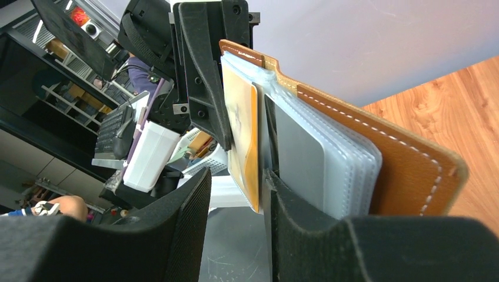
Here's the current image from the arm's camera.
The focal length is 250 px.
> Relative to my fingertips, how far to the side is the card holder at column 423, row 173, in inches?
right 2.1 in
